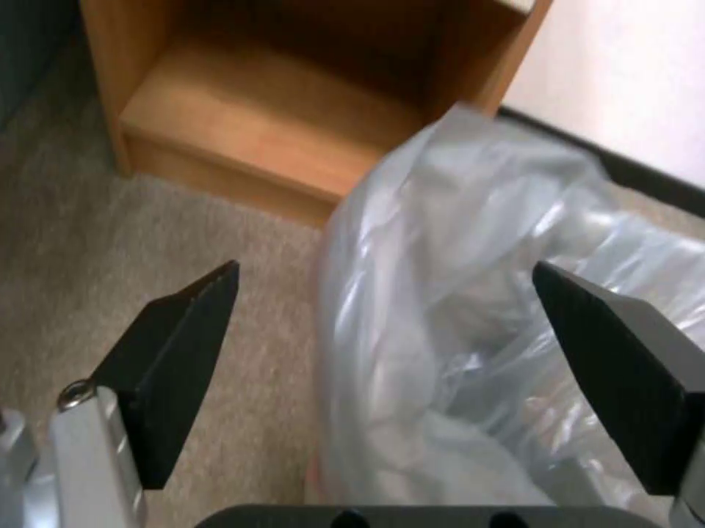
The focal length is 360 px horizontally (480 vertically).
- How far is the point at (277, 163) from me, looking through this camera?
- 0.427 m
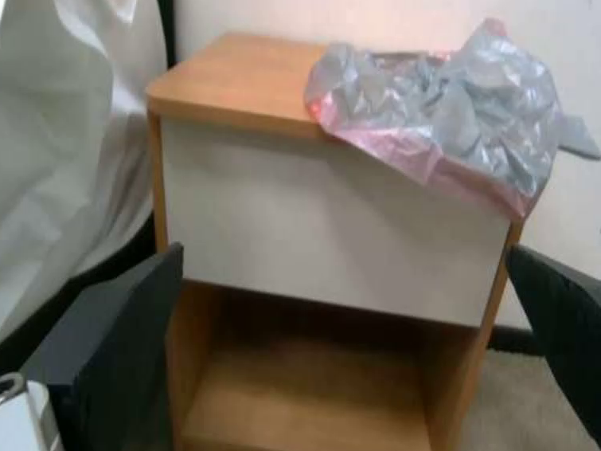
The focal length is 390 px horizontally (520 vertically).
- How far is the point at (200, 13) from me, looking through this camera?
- 0.663 m
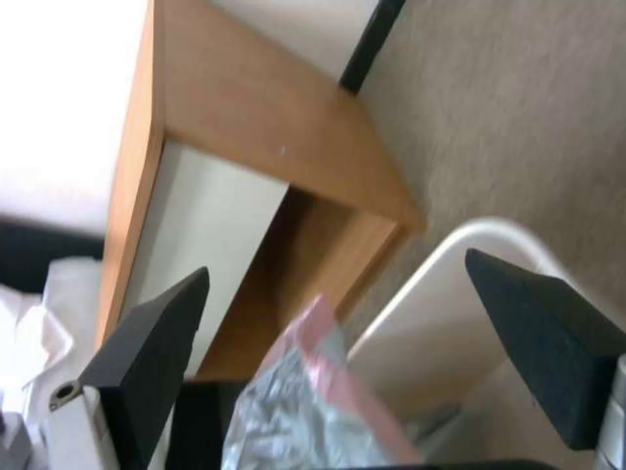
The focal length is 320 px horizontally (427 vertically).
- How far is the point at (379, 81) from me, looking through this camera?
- 0.693 m
